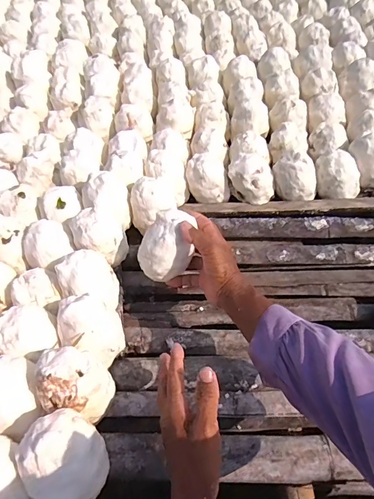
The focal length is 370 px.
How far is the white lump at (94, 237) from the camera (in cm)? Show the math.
Edge pixels: (68, 220), (128, 250)
Physical size ≈ 11.0 cm
Size in pixels = √((128 − 68)² + (250 − 220)²) = 67 px
Distance = focal length × physical size / size in pixels = 370 × 11.0 / 67 = 60.7 cm
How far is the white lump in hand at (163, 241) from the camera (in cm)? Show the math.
Edge pixels: (183, 211), (153, 280)
Physical size ≈ 11.3 cm
Size in pixels = √((183 − 153)² + (280 − 211)²) = 75 px
Distance = focal length × physical size / size in pixels = 370 × 11.3 / 75 = 55.7 cm
